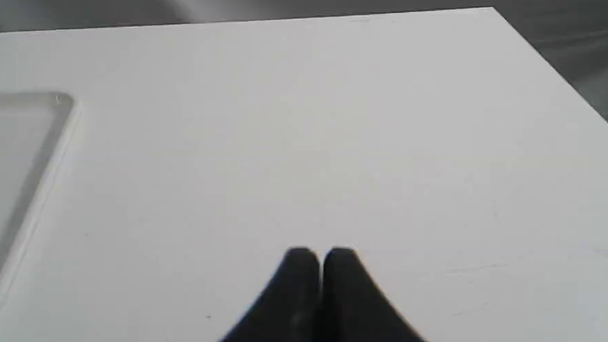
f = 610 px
### what is distance of the tray seen at (12, 204) to the camera
Roughly is fine.
Roughly 40 centimetres

### how far between the tray seen at (12, 204) and the spot at pixel (457, 61)
Roughly is fine.
Roughly 41 centimetres

### Tell me the distance between the camera and the spot at pixel (307, 201). Roughly is fine.
Roughly 41 centimetres

### How far into the scene is the spot at pixel (356, 321), counting from the camera? Roughly is fine.
Roughly 9 centimetres

### Distance of the spot at pixel (519, 139) from the lens? Roughly is fine.
Roughly 49 centimetres

### From the camera, how far is the spot at pixel (346, 211)? Roughly is fine.
Roughly 41 centimetres

